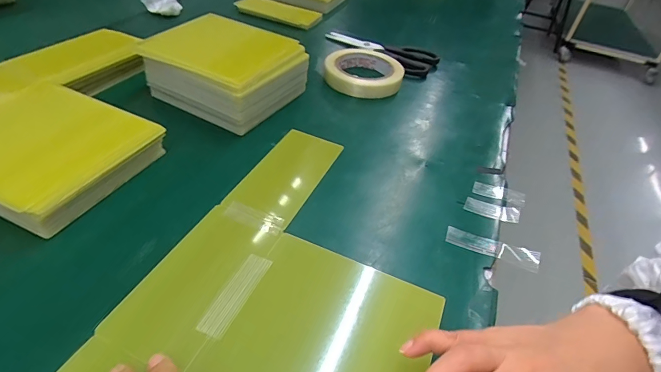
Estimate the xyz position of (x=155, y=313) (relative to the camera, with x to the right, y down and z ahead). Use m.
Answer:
(-0.122, 0.089, 0.273)

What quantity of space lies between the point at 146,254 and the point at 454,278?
248 mm

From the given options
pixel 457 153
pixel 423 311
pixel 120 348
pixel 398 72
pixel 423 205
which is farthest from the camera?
pixel 398 72

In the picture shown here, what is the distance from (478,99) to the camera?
0.546m

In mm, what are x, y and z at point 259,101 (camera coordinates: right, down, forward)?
(-78, -93, 428)

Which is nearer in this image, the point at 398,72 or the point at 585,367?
the point at 585,367

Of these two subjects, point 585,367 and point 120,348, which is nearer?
point 585,367

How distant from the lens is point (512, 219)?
36.8 cm

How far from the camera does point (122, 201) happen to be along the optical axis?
348mm

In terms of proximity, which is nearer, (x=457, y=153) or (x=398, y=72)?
(x=457, y=153)

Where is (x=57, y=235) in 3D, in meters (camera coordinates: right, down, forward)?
(-0.219, 0.040, 0.312)

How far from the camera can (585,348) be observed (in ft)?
0.762

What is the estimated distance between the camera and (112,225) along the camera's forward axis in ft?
1.074

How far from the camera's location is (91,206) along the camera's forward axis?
1.106 ft

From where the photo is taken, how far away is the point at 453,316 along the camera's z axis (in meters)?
0.294

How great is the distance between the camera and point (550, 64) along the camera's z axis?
7.539ft

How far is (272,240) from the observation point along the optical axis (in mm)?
328

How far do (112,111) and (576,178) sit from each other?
1.697 m

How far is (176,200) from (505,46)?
2.102 ft

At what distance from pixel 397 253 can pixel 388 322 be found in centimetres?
6.7

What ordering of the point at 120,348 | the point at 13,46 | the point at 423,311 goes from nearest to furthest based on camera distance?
the point at 120,348, the point at 423,311, the point at 13,46

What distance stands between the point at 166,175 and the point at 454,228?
281 millimetres

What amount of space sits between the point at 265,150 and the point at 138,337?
0.225m
